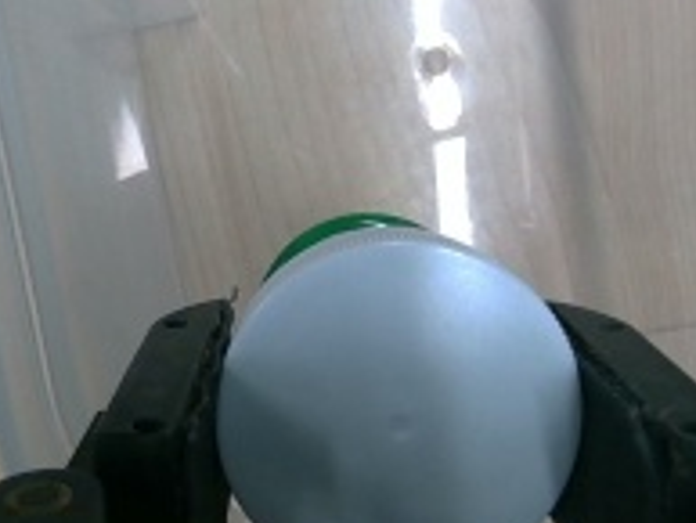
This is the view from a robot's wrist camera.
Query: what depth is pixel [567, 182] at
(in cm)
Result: About 19 centimeters.
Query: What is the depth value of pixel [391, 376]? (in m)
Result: About 0.08 meters.
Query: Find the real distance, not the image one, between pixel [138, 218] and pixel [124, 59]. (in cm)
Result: About 4 centimeters.
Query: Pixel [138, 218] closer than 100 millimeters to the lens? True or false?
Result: False.
